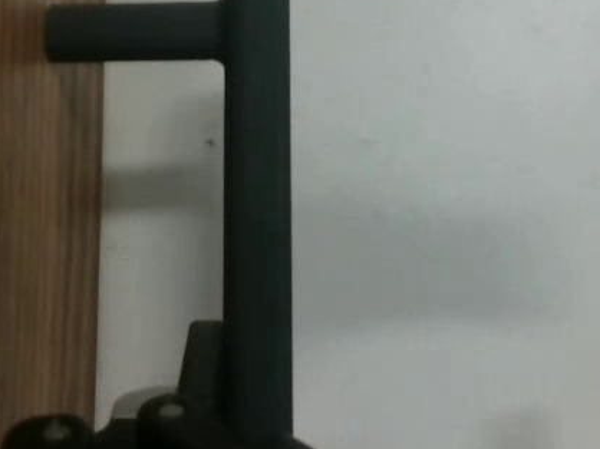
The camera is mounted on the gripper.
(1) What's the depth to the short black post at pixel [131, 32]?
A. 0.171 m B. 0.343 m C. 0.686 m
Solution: A
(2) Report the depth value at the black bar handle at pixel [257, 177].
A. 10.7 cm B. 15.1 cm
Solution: B
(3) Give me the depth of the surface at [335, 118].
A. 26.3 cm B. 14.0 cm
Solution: A
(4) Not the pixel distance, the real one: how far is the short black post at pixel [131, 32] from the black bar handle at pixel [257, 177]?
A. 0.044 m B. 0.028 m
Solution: A
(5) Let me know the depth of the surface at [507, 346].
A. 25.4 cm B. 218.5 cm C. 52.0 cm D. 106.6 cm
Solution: A
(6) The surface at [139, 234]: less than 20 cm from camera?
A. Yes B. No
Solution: B
